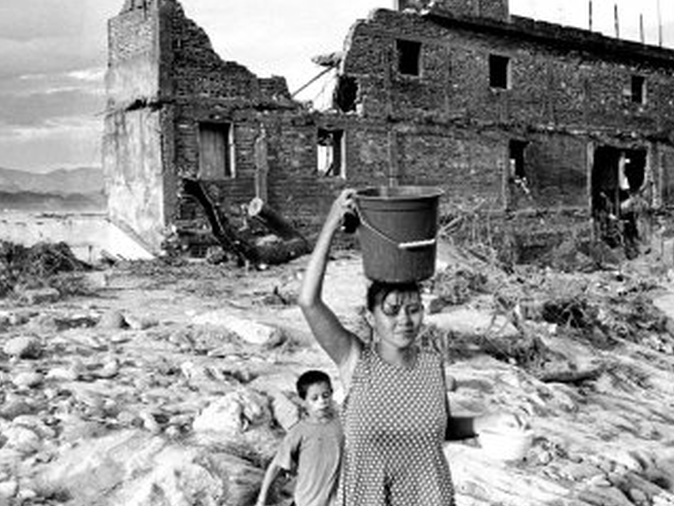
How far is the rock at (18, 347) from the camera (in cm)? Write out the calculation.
Endpoints: (2, 347), (39, 347)
Physical size ≈ 30.8 cm
Size in pixels = 39 − 2 = 37 px
Focal length ≈ 770 px
Depth = focal length × physical size ÷ size in pixels = 770 × 30.8 ÷ 37 = 641.0 cm
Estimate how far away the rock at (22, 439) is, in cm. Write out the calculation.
Endpoints: (3, 432), (40, 445)
Physical size ≈ 23.4 cm
Size in pixels = √((40 − 3)² + (445 − 432)²) = 39 px
Depth = focal length × physical size ÷ size in pixels = 770 × 23.4 ÷ 39 = 462.0 cm
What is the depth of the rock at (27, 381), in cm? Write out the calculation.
Endpoints: (11, 381), (44, 376)
Physical size ≈ 24.2 cm
Size in pixels = √((44 − 11)² + (381 − 376)²) = 33 px
Depth = focal length × physical size ÷ size in pixels = 770 × 24.2 ÷ 33 = 564.7 cm
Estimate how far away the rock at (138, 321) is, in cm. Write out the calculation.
Endpoints: (124, 319), (157, 324)
Physical size ≈ 36.2 cm
Size in pixels = √((157 − 124)² + (324 − 319)²) = 33 px
Depth = focal length × physical size ÷ size in pixels = 770 × 36.2 ÷ 33 = 844.7 cm
